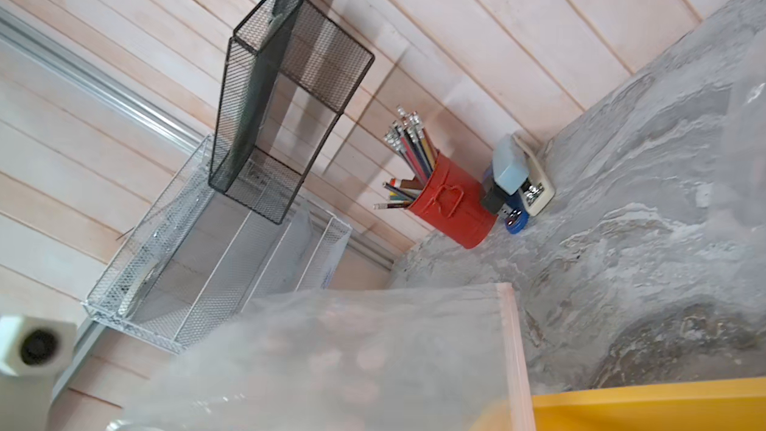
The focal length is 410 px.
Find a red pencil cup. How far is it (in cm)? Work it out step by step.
Position in the image: (447, 203)
Opposite edges: (427, 183), (491, 227)
Span in pixels = √((491 − 427)² + (227 − 183)²) = 78 px
Real span ≈ 11.1 cm
Depth = focal length × real span ÷ span in pixels = 410 × 11.1 ÷ 78 = 58.3 cm
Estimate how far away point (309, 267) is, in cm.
79.1
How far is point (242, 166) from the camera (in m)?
0.72
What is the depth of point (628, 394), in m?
0.21
